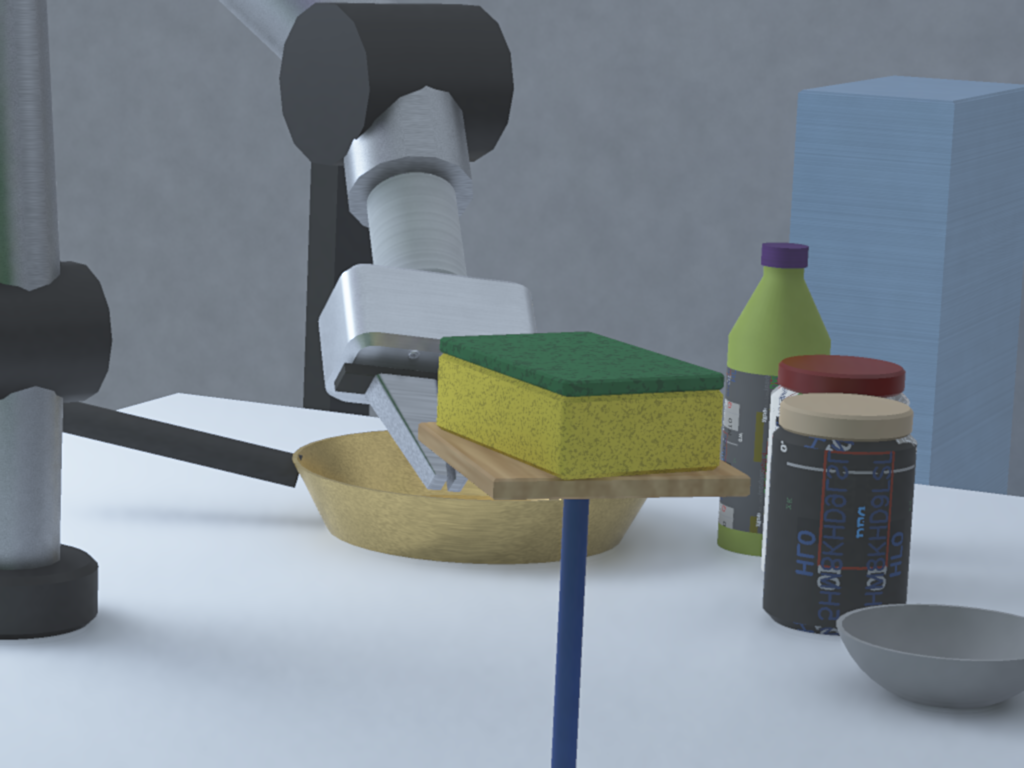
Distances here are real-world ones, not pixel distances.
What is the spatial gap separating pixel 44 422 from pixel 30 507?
47mm

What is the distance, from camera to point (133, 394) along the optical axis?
5034 millimetres

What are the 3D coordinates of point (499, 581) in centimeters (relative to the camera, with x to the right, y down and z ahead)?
(-0.8, 12.0, 184.9)

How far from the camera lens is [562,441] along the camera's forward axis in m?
1.100

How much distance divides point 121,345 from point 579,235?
2.786ft

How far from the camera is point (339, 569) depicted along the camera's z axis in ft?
6.107

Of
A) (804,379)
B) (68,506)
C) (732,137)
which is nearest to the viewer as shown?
(804,379)

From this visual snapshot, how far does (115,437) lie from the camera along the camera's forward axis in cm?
197.7

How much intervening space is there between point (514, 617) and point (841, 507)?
199 mm

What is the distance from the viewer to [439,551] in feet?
6.198

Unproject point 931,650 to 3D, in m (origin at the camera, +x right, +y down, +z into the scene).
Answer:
(0.231, 0.147, 1.677)

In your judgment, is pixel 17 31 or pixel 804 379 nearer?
pixel 17 31

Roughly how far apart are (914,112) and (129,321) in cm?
169.9

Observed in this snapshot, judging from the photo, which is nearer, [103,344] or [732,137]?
[103,344]

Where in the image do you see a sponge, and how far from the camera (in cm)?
[580,404], 109.8 cm

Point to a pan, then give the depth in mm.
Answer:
[368,508], 1891 mm

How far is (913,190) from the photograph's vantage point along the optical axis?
3.782 metres

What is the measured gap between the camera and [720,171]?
14.940 ft

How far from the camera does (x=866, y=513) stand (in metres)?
1.736
